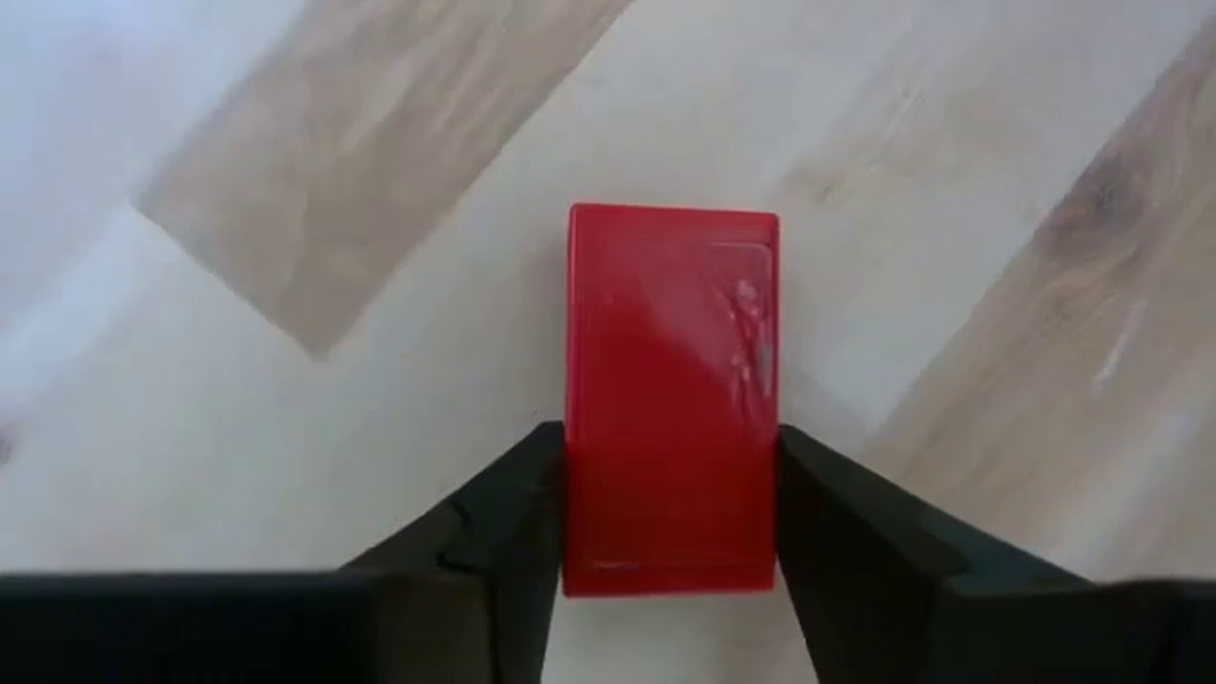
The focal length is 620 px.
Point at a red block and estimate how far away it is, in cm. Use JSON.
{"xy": [669, 382], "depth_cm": 9.4}
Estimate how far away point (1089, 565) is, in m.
0.110
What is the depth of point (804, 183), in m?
0.112
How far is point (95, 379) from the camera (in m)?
0.109
